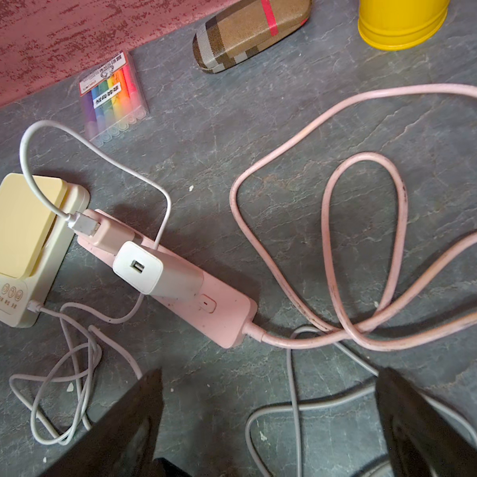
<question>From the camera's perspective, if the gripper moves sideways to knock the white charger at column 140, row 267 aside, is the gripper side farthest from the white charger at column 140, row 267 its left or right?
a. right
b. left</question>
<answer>a</answer>
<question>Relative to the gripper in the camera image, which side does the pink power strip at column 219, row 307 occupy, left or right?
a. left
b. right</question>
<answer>a</answer>
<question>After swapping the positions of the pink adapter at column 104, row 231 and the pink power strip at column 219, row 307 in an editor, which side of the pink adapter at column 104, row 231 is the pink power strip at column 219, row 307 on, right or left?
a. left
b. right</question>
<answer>a</answer>
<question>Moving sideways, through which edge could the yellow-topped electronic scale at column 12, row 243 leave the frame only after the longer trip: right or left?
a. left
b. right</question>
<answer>b</answer>
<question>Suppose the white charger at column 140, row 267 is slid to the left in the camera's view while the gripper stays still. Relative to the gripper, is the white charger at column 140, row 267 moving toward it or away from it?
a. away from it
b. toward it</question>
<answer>a</answer>
